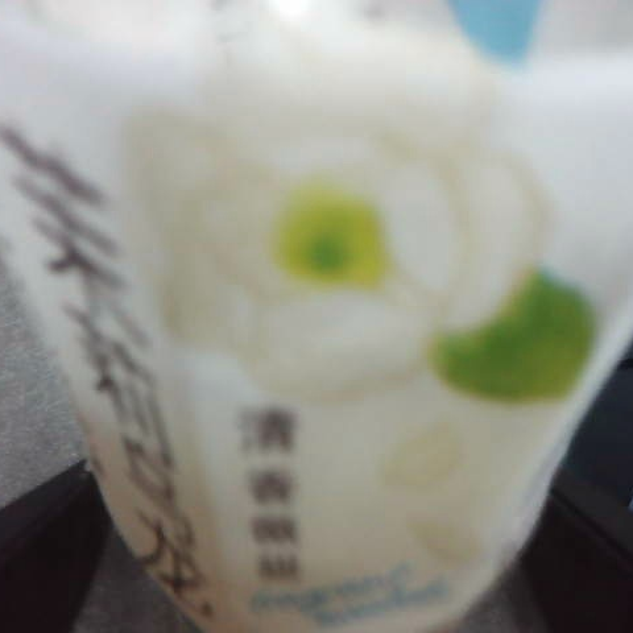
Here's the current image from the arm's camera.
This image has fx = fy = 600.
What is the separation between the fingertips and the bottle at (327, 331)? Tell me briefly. Measured from the fingertips, the bottle at (327, 331) is 6.3 centimetres away.
